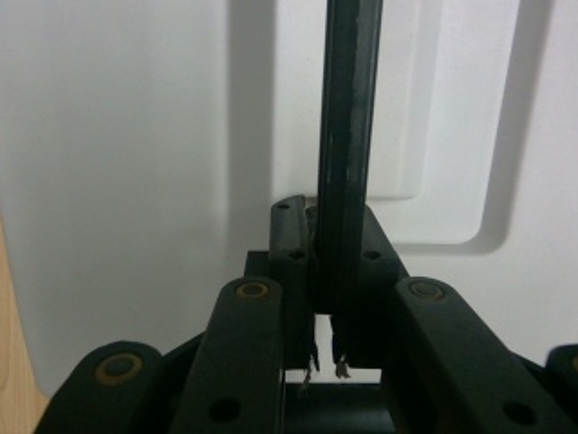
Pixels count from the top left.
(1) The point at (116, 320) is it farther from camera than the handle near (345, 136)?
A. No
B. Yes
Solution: B. Yes
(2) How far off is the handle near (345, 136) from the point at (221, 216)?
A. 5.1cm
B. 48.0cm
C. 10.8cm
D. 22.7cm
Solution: C. 10.8cm
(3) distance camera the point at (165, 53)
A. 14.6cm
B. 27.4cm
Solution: A. 14.6cm
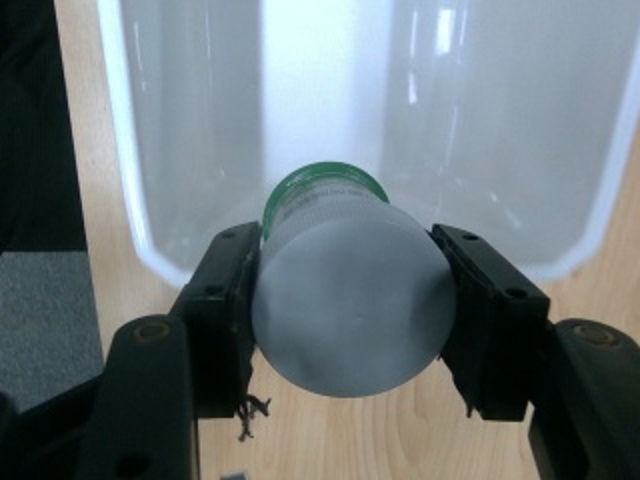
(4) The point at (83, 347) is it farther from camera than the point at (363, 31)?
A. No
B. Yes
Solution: B. Yes
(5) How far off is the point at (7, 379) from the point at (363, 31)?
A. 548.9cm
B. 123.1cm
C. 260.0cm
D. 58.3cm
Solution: B. 123.1cm
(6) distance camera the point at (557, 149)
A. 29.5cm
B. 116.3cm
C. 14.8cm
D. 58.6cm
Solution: A. 29.5cm
